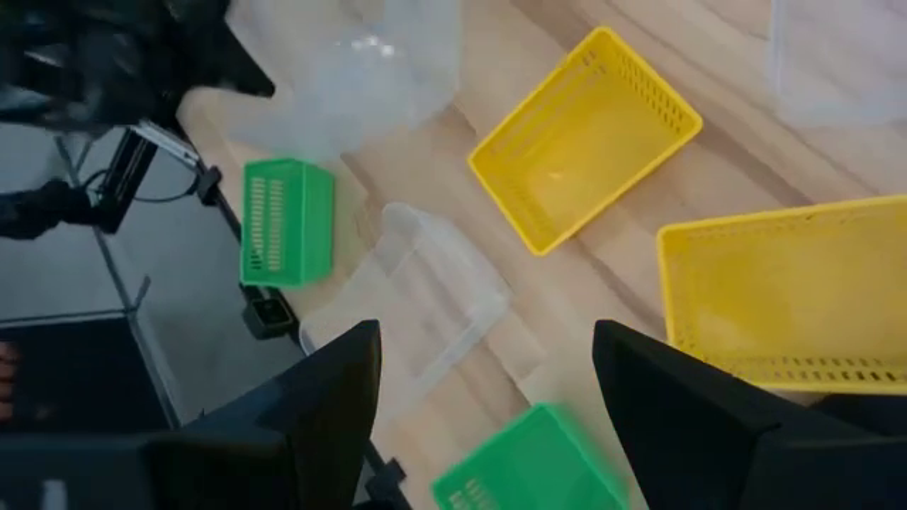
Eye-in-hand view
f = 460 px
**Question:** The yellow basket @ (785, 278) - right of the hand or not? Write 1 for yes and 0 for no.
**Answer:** 1

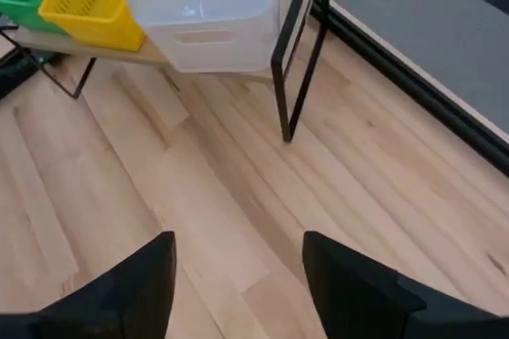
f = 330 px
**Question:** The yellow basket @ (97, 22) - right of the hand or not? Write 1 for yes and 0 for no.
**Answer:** 0

